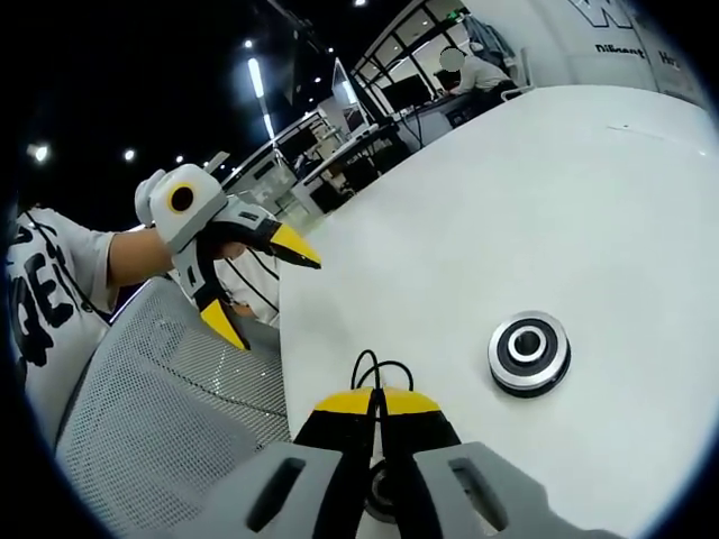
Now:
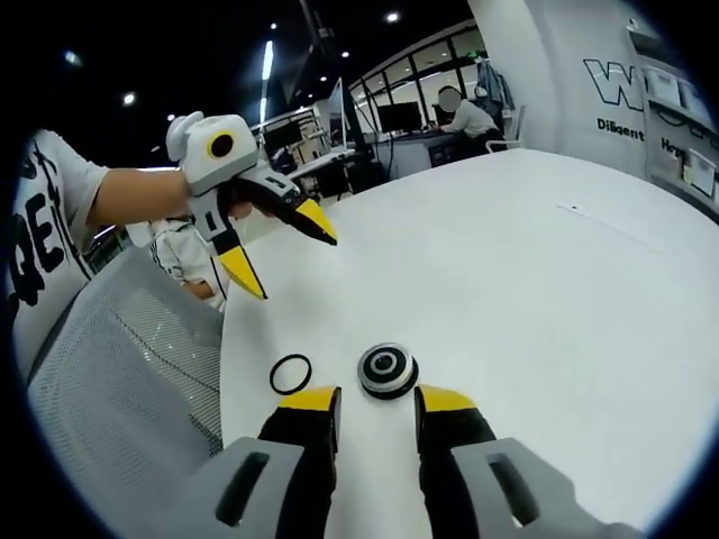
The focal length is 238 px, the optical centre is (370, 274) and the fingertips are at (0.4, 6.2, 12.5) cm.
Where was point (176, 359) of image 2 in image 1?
[241, 384]
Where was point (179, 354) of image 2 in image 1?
[246, 376]
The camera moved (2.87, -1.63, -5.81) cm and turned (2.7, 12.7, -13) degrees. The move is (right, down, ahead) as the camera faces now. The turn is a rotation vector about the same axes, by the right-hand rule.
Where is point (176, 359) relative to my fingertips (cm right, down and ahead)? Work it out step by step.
In image 1: (241, 384)
Lens distortion: too large to triangulate
Estimated depth ≈ 19.8 cm
Right of the camera ≈ -22.9 cm
Down from the camera ≈ 10.1 cm
Offset = (right, down, depth) - fingertips = (-22.9, 10.1, 19.8) - (0.4, 6.2, 12.5) = (-23.3, 3.9, 7.3) cm
Between the fingers? no
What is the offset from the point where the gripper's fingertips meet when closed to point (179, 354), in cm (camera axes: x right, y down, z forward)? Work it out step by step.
In image 1: (246, 376)
Lens distortion: too large to triangulate
Estimated depth ≈ 20.5 cm
Right of the camera ≈ -23.0 cm
Down from the camera ≈ 9.6 cm
Offset = (right, down, depth) - fingertips = (-23.0, 9.6, 20.5) - (0.4, 6.2, 12.5) = (-23.4, 3.4, 8.0) cm
Between the fingers? no
